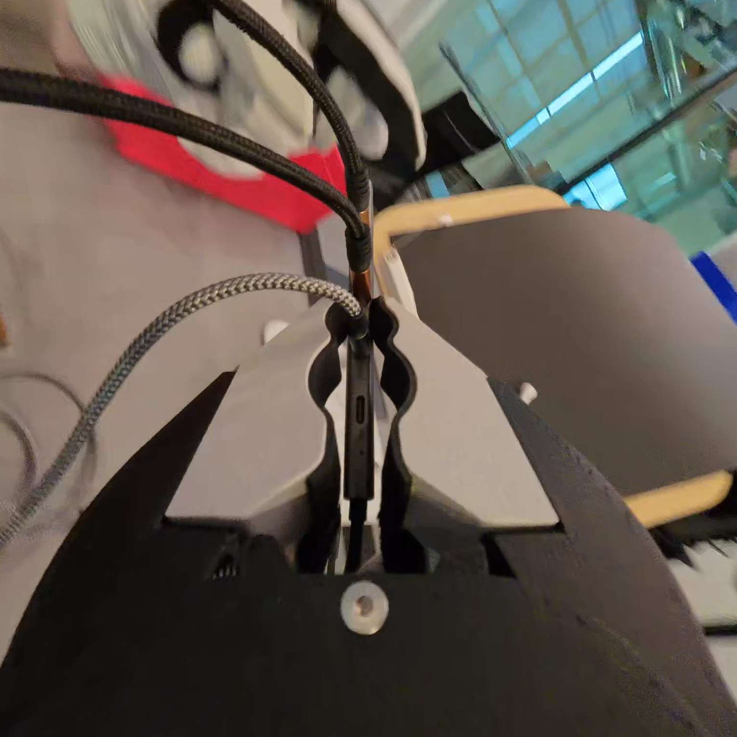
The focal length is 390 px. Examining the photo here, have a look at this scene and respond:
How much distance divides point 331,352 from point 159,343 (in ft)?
0.996

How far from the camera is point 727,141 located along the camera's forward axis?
3912 mm

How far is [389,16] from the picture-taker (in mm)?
4188

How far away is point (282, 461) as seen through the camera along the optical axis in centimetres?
7.4

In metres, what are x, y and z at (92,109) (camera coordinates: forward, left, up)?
(0.063, 0.048, 0.045)

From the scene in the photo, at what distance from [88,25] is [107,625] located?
23.9 centimetres

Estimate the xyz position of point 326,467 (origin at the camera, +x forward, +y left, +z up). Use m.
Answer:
(0.074, 0.008, -0.018)

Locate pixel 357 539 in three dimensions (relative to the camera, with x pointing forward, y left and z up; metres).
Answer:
(0.109, 0.003, -0.045)

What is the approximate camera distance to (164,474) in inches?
2.80

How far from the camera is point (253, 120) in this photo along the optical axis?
0.489ft

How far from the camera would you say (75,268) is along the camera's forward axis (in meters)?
0.320

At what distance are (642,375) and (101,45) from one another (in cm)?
44.2

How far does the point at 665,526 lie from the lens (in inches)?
63.69

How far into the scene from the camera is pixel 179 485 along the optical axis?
0.069 meters

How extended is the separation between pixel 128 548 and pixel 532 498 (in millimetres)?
65

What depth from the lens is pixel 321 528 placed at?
0.079m

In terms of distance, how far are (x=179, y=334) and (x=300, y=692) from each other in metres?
0.374

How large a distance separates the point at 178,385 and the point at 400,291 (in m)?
0.214
